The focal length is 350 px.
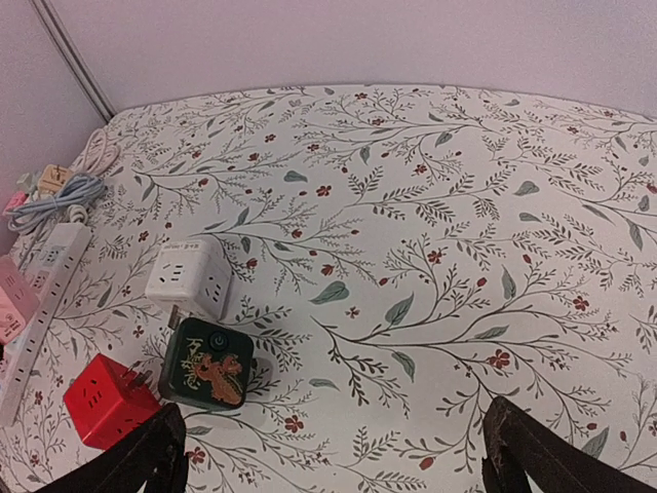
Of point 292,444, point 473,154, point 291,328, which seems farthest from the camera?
point 473,154

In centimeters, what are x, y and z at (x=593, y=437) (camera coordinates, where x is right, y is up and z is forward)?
(19.3, -14.0, 17.8)

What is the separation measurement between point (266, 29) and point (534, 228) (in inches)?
18.23

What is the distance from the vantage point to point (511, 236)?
0.293 m

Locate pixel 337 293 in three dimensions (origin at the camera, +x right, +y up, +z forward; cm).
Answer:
(0.7, -4.1, 29.9)

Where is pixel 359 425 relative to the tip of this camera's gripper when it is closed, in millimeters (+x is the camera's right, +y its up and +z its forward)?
(21, -78, 137)

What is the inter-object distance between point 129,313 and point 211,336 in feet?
0.575

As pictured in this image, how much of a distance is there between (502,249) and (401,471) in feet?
0.669

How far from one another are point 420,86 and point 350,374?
40.6 centimetres

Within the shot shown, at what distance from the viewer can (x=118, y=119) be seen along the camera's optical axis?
666mm

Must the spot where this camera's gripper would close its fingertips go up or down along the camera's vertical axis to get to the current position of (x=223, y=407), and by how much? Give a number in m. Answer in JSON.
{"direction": "down", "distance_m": 0.057}

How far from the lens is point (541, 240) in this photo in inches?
11.14

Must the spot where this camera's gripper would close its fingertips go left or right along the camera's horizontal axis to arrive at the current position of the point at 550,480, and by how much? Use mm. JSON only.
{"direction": "right", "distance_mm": 48}

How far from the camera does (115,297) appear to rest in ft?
1.158

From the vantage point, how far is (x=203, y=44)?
1.683 ft

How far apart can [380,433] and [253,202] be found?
27.5cm

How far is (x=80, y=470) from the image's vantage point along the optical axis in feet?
0.173

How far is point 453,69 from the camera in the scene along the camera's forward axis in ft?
1.422

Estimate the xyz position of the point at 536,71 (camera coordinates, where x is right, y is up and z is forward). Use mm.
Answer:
(286, 239, 384)

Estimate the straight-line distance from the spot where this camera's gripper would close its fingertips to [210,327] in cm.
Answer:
16.1

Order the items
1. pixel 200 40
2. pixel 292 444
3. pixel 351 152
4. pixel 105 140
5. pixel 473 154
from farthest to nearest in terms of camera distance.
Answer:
pixel 105 140 > pixel 200 40 > pixel 351 152 > pixel 473 154 > pixel 292 444

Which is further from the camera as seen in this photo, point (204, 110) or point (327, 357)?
point (204, 110)

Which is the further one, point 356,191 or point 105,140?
point 105,140

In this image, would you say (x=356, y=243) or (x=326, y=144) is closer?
(x=356, y=243)

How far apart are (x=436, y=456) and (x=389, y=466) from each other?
1.32 inches

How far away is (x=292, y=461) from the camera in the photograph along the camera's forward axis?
0.223 metres

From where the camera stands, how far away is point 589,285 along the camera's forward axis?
0.807ft
